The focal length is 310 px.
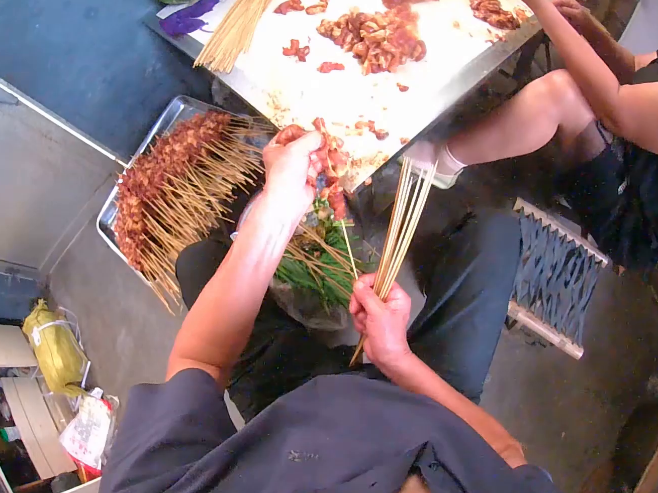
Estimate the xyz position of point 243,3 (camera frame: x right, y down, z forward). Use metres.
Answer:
(-0.173, -0.544, 0.507)

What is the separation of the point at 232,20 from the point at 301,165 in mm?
450

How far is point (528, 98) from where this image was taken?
421 mm

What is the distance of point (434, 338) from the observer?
427mm

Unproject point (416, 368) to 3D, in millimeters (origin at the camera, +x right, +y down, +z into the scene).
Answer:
(111, 151, 352)

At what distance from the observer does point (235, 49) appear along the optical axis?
18.98 inches

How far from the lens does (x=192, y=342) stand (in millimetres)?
316

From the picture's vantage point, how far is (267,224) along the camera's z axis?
34.7cm

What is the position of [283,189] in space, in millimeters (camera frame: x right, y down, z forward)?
(-51, -65, 345)

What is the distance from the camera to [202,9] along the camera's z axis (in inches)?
21.21

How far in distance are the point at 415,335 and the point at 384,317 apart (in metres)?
0.108

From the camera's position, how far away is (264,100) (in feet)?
1.470

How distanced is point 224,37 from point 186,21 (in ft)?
0.571

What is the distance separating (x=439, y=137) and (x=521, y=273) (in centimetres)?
35.5

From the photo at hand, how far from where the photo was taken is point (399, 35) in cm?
39.8

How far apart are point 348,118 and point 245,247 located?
235mm

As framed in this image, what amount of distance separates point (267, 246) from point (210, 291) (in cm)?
8.5

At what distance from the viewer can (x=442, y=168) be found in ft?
2.326
